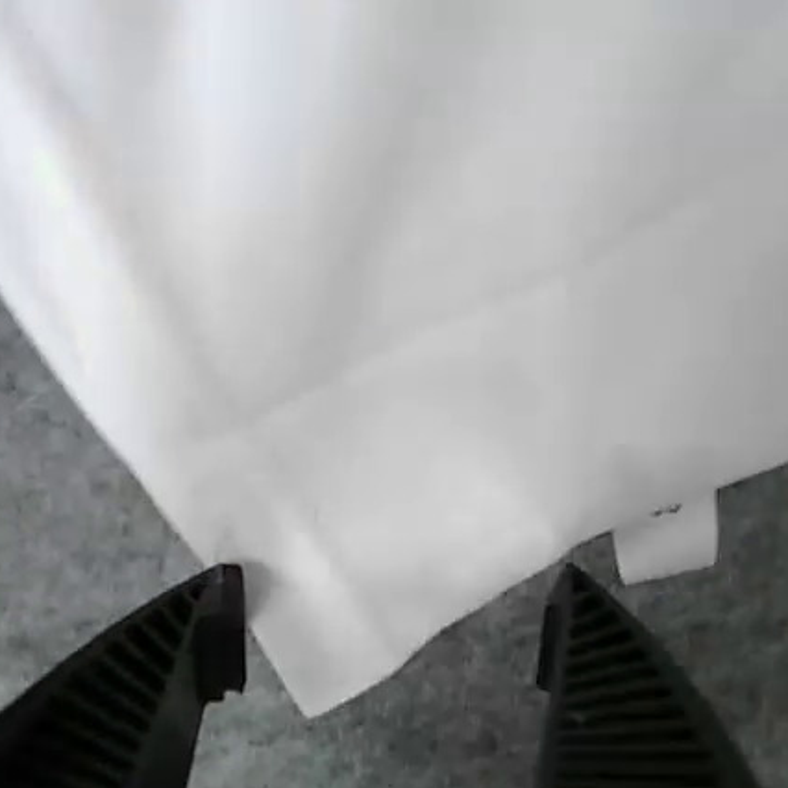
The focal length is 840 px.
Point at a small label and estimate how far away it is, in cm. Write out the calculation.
Position in the image: (668, 541)
Edges: (615, 549), (716, 526)
Size in pixels = sqrt((716 - 615)^2 + (549 - 526)^2) = 104 px
Physical size ≈ 1.5 cm
Depth = focal length * physical size / size in pixels = 840 * 1.5 / 104 = 12.1 cm
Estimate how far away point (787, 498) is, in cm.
12.9
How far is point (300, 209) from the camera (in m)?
0.110
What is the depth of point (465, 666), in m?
0.144
